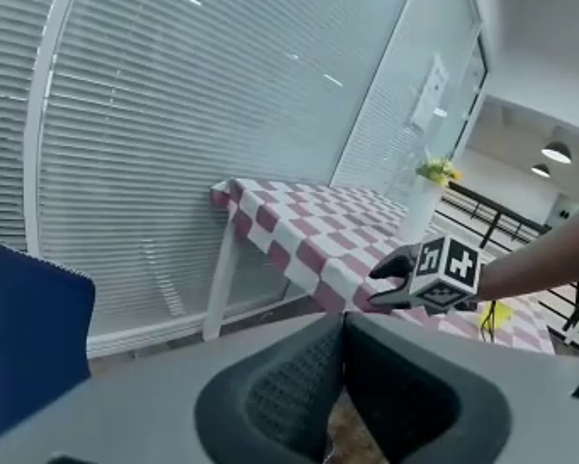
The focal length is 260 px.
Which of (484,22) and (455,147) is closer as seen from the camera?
(484,22)

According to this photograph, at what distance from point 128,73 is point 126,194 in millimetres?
330

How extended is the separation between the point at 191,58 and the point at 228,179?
1.338ft

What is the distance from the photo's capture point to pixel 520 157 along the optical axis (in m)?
3.23

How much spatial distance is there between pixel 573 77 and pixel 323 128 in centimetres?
310.7

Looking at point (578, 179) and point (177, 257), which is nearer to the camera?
point (177, 257)

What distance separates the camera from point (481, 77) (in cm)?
196.4

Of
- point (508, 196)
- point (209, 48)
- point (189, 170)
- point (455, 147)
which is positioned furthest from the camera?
point (508, 196)

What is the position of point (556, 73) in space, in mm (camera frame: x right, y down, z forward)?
(2877, -1678, 1493)

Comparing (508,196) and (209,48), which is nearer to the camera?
(209,48)

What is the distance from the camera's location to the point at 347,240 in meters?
0.73

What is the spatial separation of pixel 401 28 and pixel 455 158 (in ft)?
7.20

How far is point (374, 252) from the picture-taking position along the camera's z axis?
71.4 cm

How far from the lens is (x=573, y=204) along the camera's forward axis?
277.9 centimetres

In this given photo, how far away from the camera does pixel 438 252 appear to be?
296 mm

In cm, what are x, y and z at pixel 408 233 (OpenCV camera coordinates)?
(43.8, 1.5, 88.2)

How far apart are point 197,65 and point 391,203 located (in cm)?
123.5

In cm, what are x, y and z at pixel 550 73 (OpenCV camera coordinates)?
(283.2, -168.7, 153.4)

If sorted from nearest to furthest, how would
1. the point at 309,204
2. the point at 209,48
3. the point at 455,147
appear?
the point at 209,48, the point at 309,204, the point at 455,147

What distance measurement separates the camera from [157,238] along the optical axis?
2.779 feet

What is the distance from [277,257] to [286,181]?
1.502 feet

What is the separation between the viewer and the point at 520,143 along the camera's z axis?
124.37 inches

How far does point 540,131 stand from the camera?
2701 millimetres
